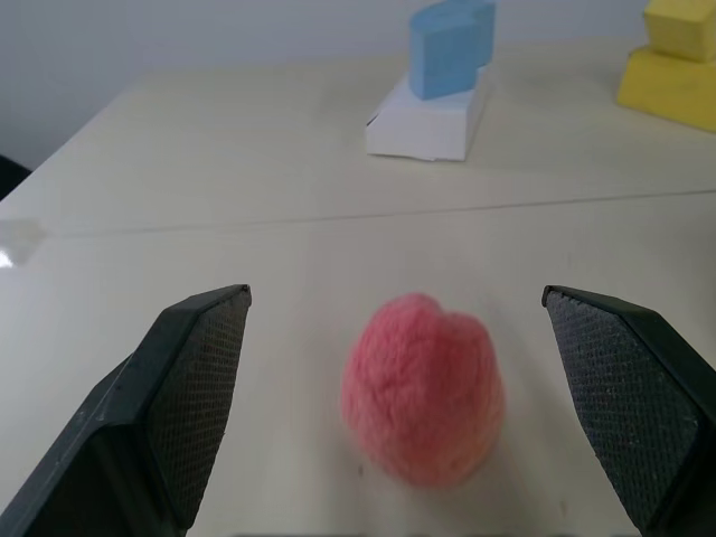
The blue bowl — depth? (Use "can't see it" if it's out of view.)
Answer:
can't see it
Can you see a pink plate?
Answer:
No.
